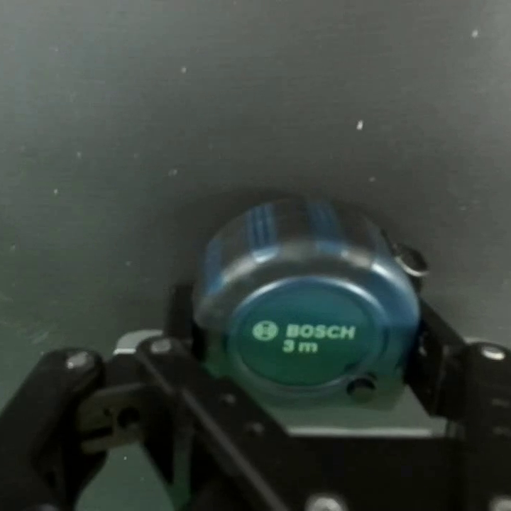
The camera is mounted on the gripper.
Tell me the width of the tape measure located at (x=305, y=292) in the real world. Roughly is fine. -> 6 cm.
